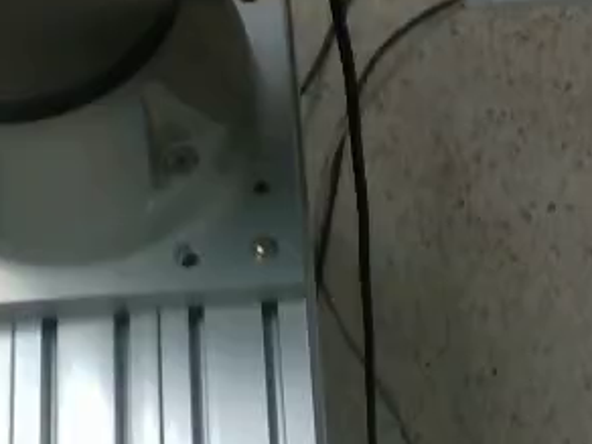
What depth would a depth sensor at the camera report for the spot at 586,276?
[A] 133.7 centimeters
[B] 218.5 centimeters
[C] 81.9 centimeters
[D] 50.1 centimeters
[A]
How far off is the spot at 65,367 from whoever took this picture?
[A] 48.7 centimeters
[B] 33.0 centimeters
[A]
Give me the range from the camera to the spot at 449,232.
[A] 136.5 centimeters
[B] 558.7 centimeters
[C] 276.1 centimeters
[A]
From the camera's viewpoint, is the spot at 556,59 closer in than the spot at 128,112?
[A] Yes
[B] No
[B]
